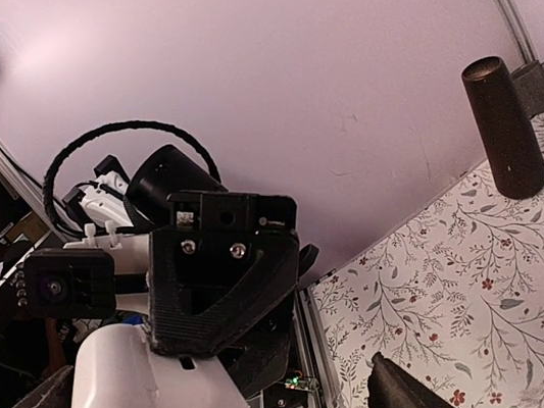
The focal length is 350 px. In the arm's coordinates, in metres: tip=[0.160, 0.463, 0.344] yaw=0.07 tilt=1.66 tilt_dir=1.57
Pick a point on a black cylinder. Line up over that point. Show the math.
Black cylinder: at (166, 173)
Going straight down, the gripper lands at: (226, 386)
Error right in the image ≈ -0.015 m
Error up in the image ≈ 0.163 m
Image right, in the arm's axes = (cos(yaw), sin(yaw)) = (cos(0.07), sin(0.07)) = (0.998, 0.070)
Image up, in the arm's axes = (-sin(yaw), cos(yaw)) = (-0.070, 0.998)
Move = error right × image right + error up × image up = -0.015 × (0.998, 0.070) + 0.163 × (-0.070, 0.998) = (-0.026, 0.162) m
Goal = tip + move = (0.160, 0.463) + (-0.026, 0.162) = (0.134, 0.625) m
Distance to move = √((-0.026)² + 0.162²) = 0.164 m
Already lined up (within 0.02 m)? 0.164 ≥ 0.02, so no
